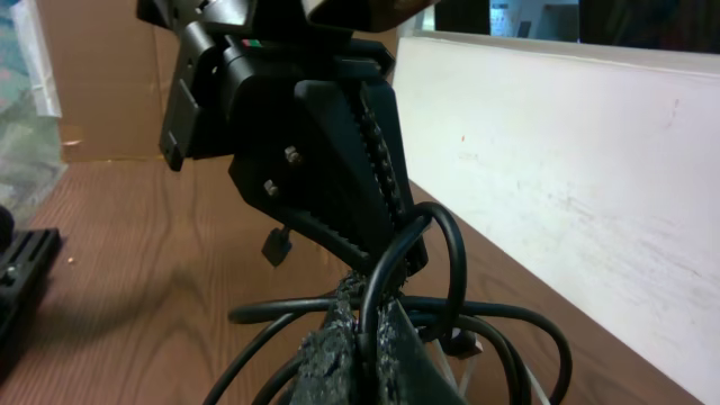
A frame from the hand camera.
Estimate how far the surface at (194, 250) lies from the surface at (703, 303) in the physical scene.
(a) 690 mm
(b) 328 mm
(a)

Of the surface at (325, 141) and the surface at (703, 303), which is a longer way from the camera?
(a) the surface at (325, 141)
(b) the surface at (703, 303)
(b)

Tell me if the surface at (64, 233) is beyond 300 mm from the camera.
(a) No
(b) Yes
(b)

What's nearer the camera in this picture, the surface at (111, 275) or the surface at (352, 113)?
(a) the surface at (111, 275)
(b) the surface at (352, 113)
(b)

